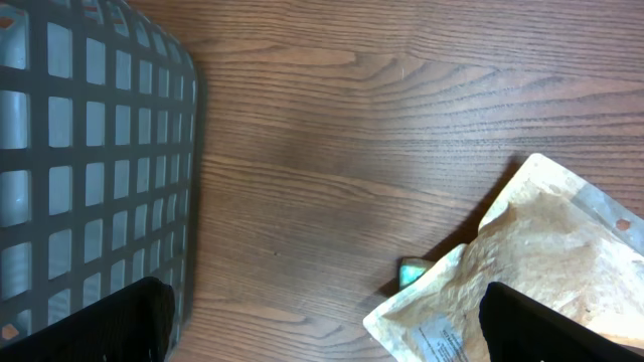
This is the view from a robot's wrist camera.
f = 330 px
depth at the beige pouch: 0.23 metres
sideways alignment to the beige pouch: right: 0.17 metres
